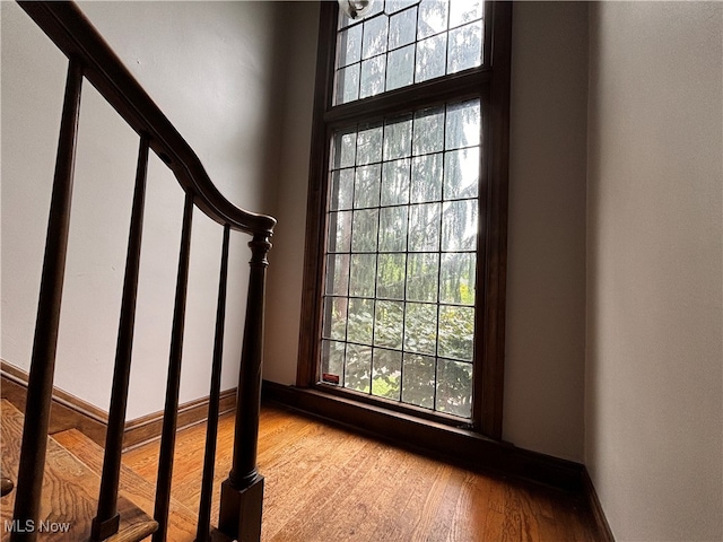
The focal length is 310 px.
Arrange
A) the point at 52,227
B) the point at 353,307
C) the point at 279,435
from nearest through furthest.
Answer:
the point at 52,227 < the point at 279,435 < the point at 353,307

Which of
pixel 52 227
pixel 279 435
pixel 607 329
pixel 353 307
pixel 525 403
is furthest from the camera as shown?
pixel 353 307

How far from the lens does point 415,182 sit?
201cm

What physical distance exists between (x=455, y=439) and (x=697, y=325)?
1.29 meters

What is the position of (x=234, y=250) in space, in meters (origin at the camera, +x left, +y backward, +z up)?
(0.87, -2.13, 0.14)

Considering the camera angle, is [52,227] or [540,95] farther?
[540,95]

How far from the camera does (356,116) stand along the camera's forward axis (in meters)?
2.20

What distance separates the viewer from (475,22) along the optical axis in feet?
6.23

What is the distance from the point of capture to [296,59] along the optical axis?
98.5 inches

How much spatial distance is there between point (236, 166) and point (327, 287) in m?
1.05

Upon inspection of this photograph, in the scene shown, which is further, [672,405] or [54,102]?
[54,102]

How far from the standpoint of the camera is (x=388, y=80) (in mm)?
2150

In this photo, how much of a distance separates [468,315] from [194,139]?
6.35 ft

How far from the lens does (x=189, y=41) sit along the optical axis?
6.13 ft

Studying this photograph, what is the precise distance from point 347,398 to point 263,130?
2024 millimetres

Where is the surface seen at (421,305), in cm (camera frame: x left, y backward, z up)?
(-37, -191, -21)

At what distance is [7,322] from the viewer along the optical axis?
1.22m

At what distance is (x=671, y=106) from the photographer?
0.71 m

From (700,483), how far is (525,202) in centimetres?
129

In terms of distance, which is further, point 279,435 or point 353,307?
point 353,307

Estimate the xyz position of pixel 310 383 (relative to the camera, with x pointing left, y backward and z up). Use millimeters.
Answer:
(361, -2186, -789)

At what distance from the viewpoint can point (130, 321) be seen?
622 millimetres

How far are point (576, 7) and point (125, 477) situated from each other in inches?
110
